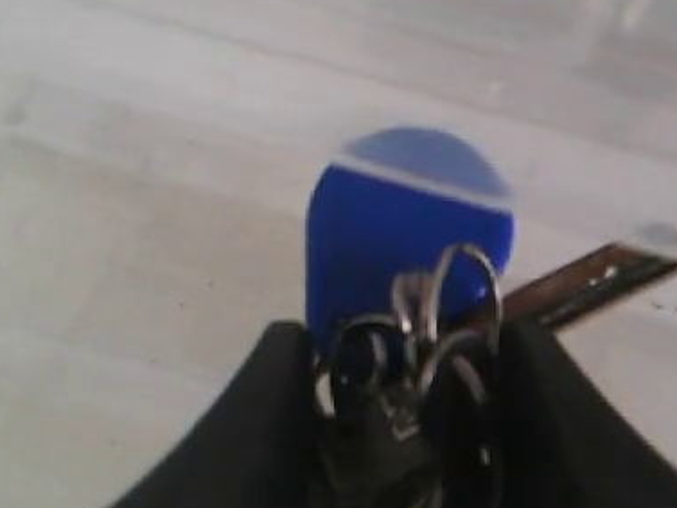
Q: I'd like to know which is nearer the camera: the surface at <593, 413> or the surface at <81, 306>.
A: The surface at <593, 413>
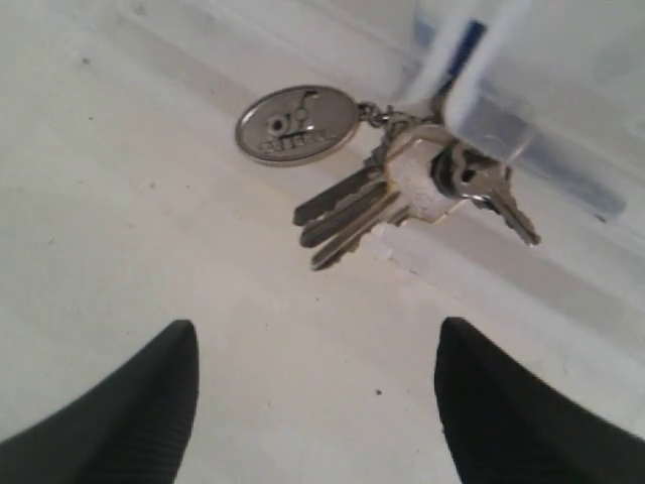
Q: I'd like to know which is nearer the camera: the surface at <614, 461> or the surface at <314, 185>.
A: The surface at <614, 461>
